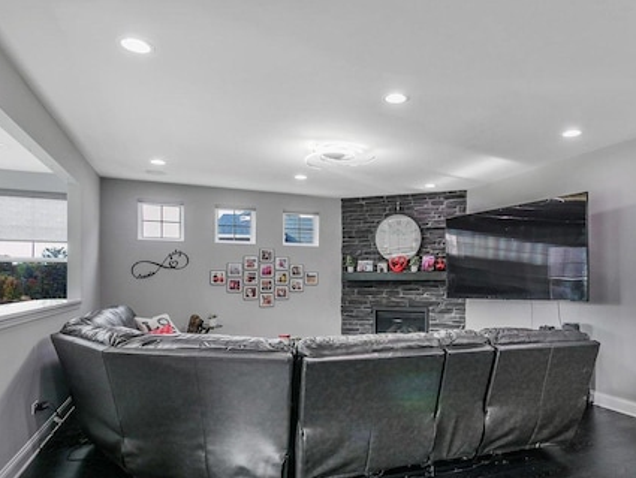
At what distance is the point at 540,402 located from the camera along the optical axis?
2789 mm

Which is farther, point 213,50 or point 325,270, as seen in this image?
point 325,270

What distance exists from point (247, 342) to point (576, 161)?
162 inches

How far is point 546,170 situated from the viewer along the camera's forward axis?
498 centimetres

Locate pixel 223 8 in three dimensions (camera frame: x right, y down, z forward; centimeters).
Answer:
(-46, -117, 248)

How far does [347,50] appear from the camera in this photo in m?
2.78

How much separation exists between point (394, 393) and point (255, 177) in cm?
417

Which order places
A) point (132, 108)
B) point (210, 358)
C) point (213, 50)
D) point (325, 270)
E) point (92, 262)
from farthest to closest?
point (325, 270) → point (92, 262) → point (132, 108) → point (213, 50) → point (210, 358)

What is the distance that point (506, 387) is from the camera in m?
2.71

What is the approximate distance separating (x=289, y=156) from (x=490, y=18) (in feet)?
9.67

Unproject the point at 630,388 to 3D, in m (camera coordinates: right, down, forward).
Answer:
(3.03, 1.44, 3.72)

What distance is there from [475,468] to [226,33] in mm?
3126

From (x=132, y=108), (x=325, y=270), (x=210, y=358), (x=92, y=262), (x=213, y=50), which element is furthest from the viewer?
(x=325, y=270)

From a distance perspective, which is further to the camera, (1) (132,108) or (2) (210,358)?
(1) (132,108)

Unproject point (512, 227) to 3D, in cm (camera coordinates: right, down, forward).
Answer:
(217, -13, 463)

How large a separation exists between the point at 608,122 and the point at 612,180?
0.80 meters

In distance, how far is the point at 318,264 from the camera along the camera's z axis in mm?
7082

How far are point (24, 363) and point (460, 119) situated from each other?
12.5 ft

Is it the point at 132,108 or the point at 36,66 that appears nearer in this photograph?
the point at 36,66

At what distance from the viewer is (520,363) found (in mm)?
2672

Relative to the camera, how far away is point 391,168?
17.8 ft

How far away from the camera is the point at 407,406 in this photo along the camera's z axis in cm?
256

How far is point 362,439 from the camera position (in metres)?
2.53
